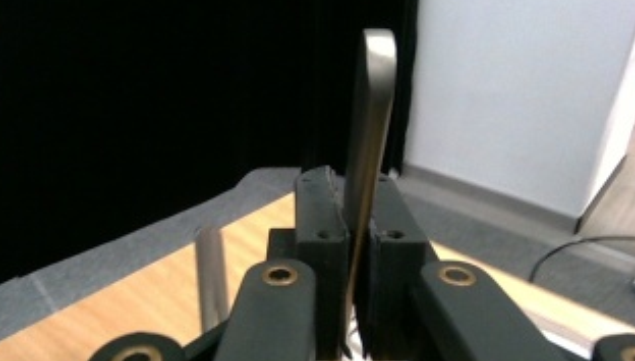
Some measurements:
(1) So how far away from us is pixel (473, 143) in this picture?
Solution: 1877 mm or so.
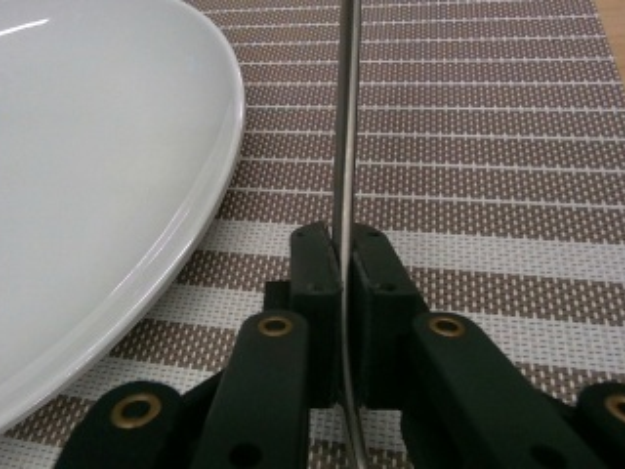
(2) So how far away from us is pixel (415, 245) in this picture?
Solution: 118 mm or so.
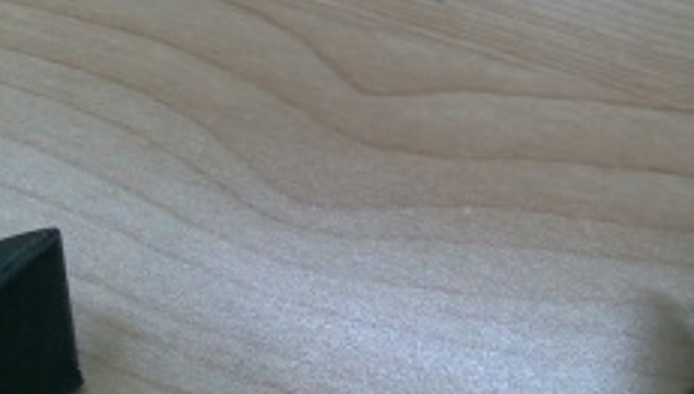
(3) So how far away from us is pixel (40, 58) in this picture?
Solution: 123 mm or so.
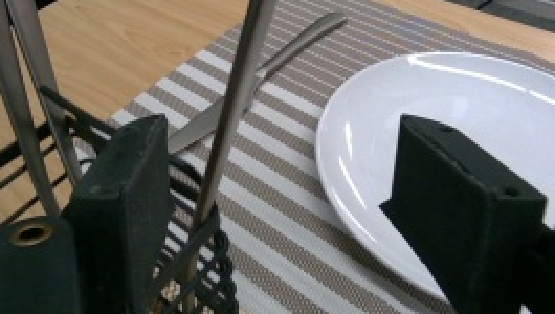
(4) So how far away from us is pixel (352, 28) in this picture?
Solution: 404 mm or so.
